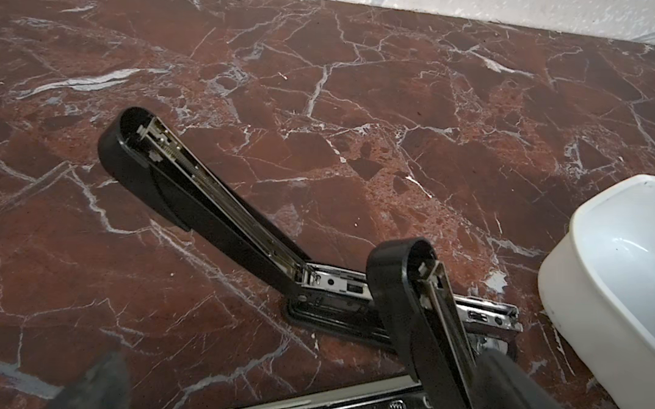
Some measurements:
[INFO] farther object (the white tray at (604,302) | the spot at pixel (508,213)): The spot at pixel (508,213)
[INFO] farther object (the spot at pixel (608,104) | the spot at pixel (372,194)): The spot at pixel (608,104)
[INFO] farther object (the spot at pixel (423,394) | the spot at pixel (438,155)): The spot at pixel (438,155)
[INFO] farther object (the spot at pixel (365,394) | the spot at pixel (450,119)): The spot at pixel (450,119)
[INFO] estimated 3D distance, the white tray at (604,302) to the spot at pixel (365,394): 6.3 inches
